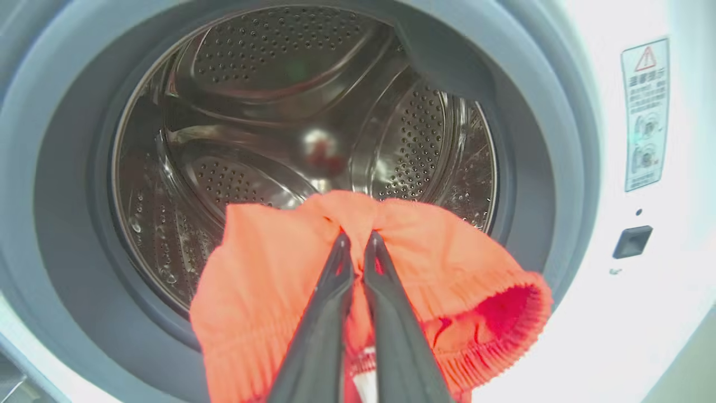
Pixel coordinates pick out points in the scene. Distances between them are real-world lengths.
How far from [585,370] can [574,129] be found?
0.20m

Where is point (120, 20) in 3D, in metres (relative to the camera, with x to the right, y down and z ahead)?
(-0.072, -0.053, 0.077)

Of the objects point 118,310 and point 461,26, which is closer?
point 461,26

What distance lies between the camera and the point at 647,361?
0.18 meters

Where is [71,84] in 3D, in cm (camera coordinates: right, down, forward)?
(-9.6, -3.7, 8.4)

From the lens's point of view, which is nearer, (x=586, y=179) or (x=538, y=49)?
(x=538, y=49)

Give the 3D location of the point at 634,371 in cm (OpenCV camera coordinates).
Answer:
(20.6, 13.2, 18.9)

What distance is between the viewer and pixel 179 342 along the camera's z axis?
0.21m

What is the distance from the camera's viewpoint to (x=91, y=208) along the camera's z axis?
5.83 inches

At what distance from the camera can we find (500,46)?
0.09 meters

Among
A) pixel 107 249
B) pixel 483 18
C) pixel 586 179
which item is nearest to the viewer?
pixel 483 18

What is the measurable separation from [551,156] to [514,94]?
0.04 m

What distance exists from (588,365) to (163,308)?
0.33 m

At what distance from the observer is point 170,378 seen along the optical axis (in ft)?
0.62

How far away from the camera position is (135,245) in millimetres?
197

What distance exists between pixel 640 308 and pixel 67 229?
345mm

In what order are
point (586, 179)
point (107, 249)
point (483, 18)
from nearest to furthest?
point (483, 18) < point (586, 179) < point (107, 249)

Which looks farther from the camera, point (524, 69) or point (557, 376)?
point (557, 376)

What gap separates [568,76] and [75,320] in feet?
0.86

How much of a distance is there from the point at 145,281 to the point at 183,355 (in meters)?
0.07

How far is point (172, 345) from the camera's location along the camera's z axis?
206mm

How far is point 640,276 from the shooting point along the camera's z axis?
16.0 cm

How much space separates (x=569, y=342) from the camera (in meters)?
0.18
